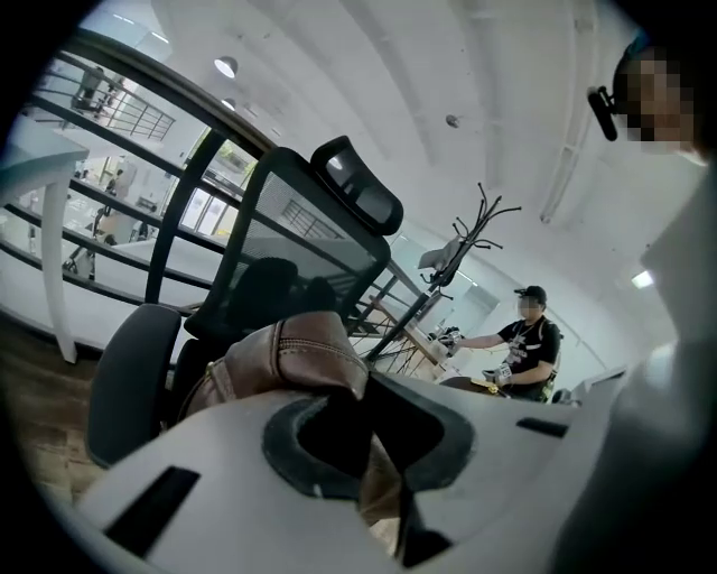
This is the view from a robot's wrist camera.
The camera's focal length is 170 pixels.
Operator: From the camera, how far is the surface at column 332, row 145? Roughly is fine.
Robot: Somewhere near 34cm.
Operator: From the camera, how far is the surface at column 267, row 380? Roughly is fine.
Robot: Somewhere near 9cm.
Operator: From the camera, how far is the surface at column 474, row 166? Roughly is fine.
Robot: Somewhere near 240cm.
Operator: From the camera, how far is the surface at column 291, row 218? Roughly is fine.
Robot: Somewhere near 39cm.
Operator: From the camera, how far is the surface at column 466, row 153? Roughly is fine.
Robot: Somewhere near 227cm.
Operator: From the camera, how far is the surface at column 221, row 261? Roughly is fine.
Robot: Somewhere near 32cm.
